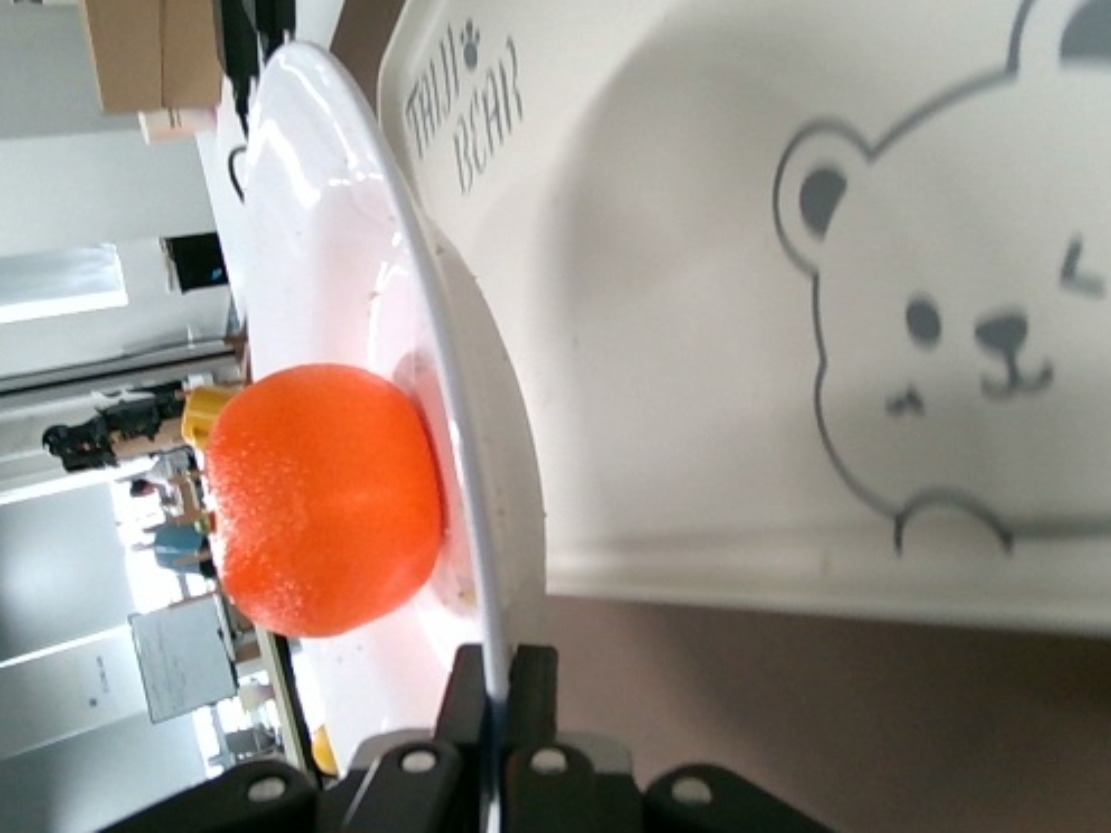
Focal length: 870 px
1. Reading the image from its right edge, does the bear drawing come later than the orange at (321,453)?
No
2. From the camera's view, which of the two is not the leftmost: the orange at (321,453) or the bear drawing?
The bear drawing
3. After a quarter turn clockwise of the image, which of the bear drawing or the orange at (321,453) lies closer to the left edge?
The orange
